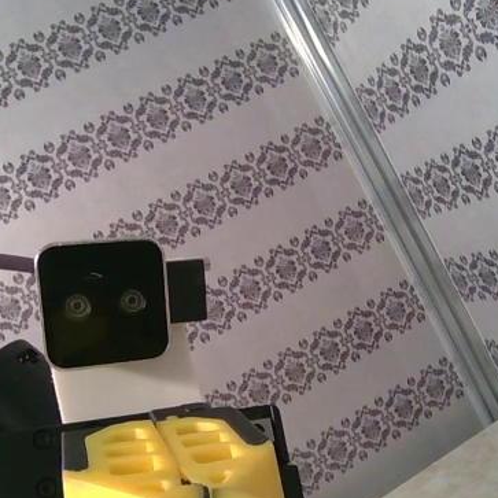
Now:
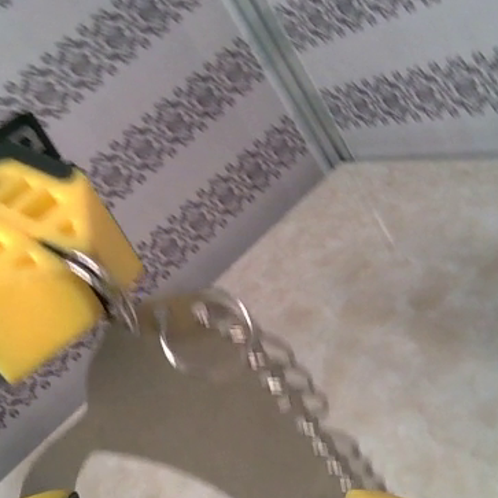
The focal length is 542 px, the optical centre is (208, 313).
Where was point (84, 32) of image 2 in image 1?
[259, 262]
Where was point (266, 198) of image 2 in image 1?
[413, 437]
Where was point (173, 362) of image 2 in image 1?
moved
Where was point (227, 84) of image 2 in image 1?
[386, 320]
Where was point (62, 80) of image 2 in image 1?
[231, 300]
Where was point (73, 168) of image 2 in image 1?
moved
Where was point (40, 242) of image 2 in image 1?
moved
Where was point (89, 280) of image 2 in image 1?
moved
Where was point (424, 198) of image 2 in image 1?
out of view
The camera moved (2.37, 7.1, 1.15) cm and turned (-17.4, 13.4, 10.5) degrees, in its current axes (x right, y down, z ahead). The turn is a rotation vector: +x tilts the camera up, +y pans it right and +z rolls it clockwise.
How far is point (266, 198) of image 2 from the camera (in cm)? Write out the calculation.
In image 1: (413, 437)
Lens distortion: small
With the camera's turn undone = (413, 437) rotated by (17.4, -13.4, -10.5) degrees = (279, 243)
Shift in y = 243 - 198 = 45 px
Pixels from centre = 243 - 313 = -70 px
Depth = (focal length * move down - pixels from centre * move ahead) / shift = (542 * 7.1 - (-70) * 1.15) / 45 = (3848.2 - (-80.5)) / 45 = 3928.7 / 45 = 87.3 cm
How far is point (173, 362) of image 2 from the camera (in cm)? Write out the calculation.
In image 1: it moved, so can't triangulate
Depth by eye: about 13.0 cm
